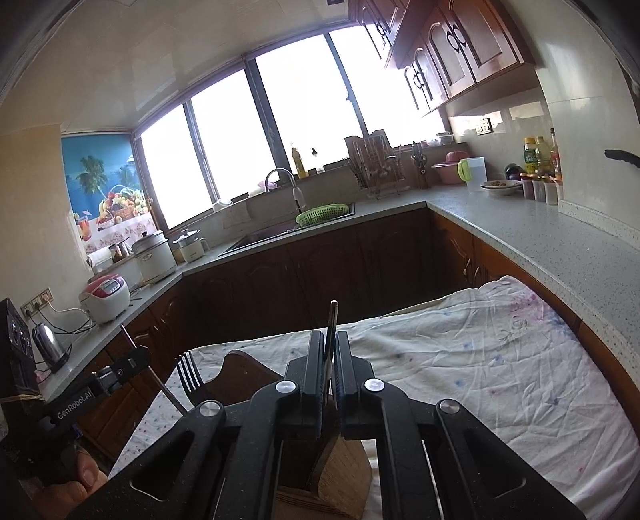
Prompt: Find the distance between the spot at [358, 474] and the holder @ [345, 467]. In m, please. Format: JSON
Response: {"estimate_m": 0.040}

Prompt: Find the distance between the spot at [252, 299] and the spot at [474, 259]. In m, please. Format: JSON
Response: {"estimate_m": 1.126}

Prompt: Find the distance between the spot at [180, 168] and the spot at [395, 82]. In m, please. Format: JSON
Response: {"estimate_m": 1.921}

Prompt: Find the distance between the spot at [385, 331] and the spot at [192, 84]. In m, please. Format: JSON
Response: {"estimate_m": 2.361}

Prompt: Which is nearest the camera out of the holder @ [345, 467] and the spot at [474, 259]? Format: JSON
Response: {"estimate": "holder @ [345, 467]"}

